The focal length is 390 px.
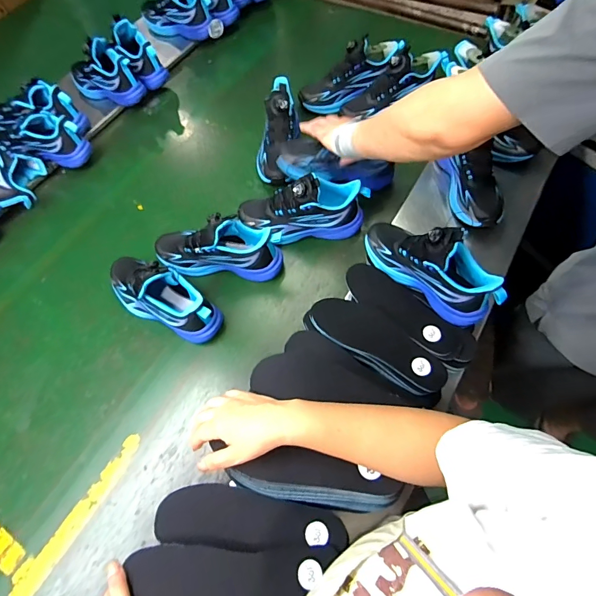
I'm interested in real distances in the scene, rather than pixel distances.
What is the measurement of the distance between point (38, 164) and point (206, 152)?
0.382 m

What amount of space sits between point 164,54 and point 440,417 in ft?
4.327

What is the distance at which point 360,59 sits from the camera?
3.013ft

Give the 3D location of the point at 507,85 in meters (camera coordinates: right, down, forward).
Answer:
(0.207, -0.210, 0.389)

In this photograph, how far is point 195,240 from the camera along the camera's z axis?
71.6 cm

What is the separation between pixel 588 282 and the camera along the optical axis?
0.578 metres

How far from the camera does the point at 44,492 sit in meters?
0.626

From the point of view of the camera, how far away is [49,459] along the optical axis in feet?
2.132

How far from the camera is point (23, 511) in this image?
61.3cm

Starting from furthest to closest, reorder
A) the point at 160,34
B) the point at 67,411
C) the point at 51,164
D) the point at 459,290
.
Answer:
the point at 160,34
the point at 51,164
the point at 67,411
the point at 459,290

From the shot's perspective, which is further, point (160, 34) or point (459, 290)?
point (160, 34)

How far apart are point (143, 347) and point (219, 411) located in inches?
13.72

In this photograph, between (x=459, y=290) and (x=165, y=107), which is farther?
(x=165, y=107)

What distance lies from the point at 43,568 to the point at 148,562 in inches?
9.43

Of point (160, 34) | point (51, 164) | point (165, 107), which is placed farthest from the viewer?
point (160, 34)

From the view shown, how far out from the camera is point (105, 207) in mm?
902

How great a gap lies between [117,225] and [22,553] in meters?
0.609

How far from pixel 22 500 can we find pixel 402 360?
63.9 cm

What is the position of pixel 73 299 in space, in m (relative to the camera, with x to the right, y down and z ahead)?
(-0.450, 0.003, 0.785)

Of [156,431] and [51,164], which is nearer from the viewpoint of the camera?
[156,431]

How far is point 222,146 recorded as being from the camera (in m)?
0.969

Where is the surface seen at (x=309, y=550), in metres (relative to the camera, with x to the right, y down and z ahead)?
(0.013, 0.296, 0.460)

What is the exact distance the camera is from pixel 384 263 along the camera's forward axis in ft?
2.288
